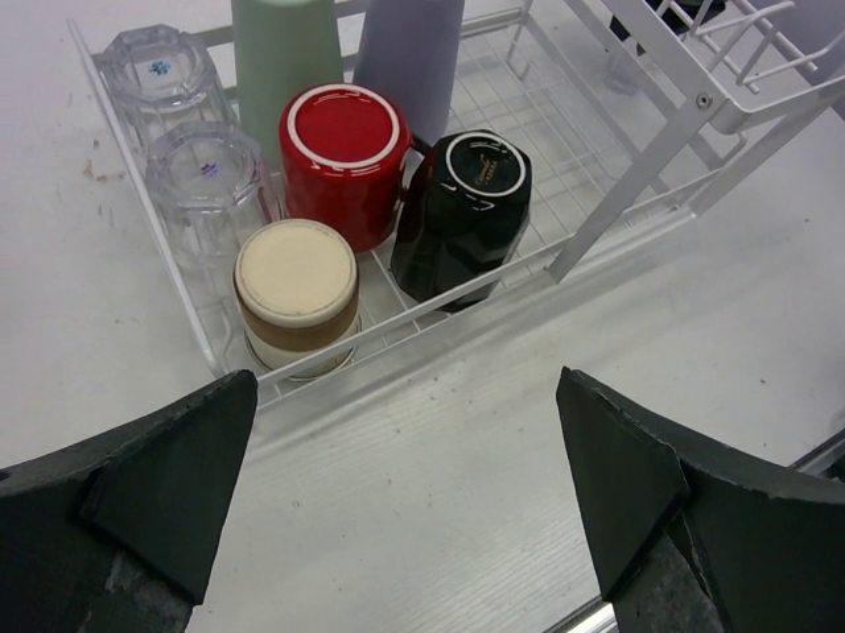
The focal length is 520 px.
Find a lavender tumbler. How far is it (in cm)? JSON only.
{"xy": [412, 36], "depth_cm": 34.0}
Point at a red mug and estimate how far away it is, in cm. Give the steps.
Position in the image: (345, 139)
Endpoints: (281, 152), (402, 179)
Size in pixels = √((402 − 281)² + (179 − 152)²) = 124 px
Real size ≈ 7.6 cm
Distance from the camera = focal length × real size ÷ size in pixels = 520 × 7.6 ÷ 124 = 31.9 cm
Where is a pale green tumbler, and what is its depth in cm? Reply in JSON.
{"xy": [285, 38], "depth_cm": 31.2}
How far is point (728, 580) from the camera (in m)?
0.07
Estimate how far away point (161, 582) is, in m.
0.10
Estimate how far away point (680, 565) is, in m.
0.08
